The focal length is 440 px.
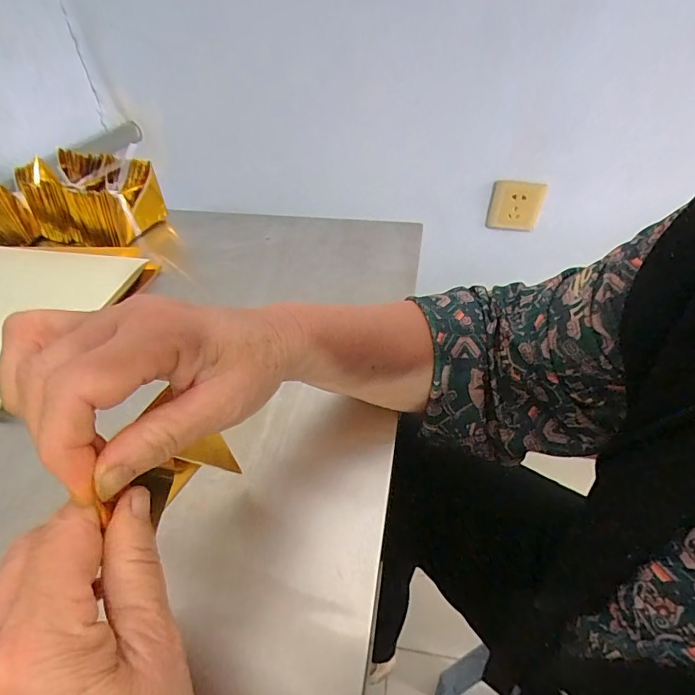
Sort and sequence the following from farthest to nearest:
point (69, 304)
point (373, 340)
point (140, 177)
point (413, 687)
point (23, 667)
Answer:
1. point (413, 687)
2. point (140, 177)
3. point (69, 304)
4. point (373, 340)
5. point (23, 667)

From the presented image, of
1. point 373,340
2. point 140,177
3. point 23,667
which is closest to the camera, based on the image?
point 23,667

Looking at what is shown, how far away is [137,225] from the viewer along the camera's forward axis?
0.548m

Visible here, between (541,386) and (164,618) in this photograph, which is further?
(541,386)

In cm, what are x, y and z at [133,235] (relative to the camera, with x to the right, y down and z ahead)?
(-27.1, -14.2, 56.2)

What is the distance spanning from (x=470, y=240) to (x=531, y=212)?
11.3cm

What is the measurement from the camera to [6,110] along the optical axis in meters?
0.679

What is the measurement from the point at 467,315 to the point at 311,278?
0.200 meters

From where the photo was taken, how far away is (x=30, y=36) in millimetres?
655

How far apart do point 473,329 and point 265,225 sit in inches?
13.51

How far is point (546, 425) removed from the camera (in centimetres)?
33.8

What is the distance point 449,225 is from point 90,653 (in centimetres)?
76.8

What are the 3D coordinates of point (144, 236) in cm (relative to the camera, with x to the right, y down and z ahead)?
(-25.5, -14.0, 55.8)

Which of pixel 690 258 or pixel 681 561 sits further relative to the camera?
pixel 690 258

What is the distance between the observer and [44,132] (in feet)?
2.539

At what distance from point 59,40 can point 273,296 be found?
597mm

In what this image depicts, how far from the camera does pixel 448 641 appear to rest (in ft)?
2.755

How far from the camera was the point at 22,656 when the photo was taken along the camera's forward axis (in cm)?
13.0

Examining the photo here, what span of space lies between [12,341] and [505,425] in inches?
12.09

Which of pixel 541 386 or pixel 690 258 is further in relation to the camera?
pixel 541 386

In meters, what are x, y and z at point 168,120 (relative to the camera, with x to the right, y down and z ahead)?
(-0.379, -0.483, 0.942)

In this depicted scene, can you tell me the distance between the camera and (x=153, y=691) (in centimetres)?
14.6

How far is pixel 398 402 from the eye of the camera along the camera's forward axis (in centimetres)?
32.1
